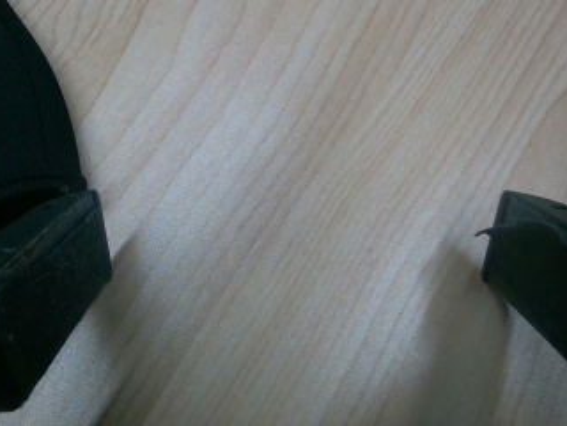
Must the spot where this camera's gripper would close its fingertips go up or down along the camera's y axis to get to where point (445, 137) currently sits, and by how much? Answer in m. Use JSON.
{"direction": "up", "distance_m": 0.024}

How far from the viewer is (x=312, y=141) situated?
0.365 ft

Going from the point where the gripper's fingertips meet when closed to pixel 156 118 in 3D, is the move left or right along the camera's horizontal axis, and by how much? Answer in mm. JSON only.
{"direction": "left", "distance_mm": 43}

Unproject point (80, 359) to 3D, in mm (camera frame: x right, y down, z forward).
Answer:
(-47, 34, 87)

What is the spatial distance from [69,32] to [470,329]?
0.485 feet

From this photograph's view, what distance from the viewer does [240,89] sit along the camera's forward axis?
0.117 m

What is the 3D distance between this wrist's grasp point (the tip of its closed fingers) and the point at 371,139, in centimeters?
3.0

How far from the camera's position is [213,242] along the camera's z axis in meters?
0.098

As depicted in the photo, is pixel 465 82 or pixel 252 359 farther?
pixel 465 82

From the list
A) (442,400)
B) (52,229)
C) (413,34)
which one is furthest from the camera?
(413,34)

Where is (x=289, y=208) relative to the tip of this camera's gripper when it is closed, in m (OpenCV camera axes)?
(-0.004, -0.003, -0.009)

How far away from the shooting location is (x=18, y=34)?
0.362 ft

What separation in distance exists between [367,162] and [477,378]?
60mm

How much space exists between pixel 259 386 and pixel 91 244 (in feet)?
0.157

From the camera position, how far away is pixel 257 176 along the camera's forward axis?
10.6cm

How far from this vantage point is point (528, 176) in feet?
0.360

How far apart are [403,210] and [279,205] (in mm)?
33

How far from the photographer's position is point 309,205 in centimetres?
10.4

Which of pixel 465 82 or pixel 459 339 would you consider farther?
pixel 465 82

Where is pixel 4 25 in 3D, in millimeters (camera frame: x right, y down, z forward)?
(-83, -55, 110)

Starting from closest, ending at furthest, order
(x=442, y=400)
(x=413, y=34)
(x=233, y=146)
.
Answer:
(x=442, y=400)
(x=233, y=146)
(x=413, y=34)

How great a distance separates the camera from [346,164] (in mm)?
109

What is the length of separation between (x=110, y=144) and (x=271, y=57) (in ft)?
0.185

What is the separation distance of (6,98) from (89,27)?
4.5 cm

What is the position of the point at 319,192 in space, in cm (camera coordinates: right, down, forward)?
(1.0, -0.6, 10.5)

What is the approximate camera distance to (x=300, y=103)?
0.381 feet

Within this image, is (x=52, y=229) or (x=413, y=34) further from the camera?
(x=413, y=34)
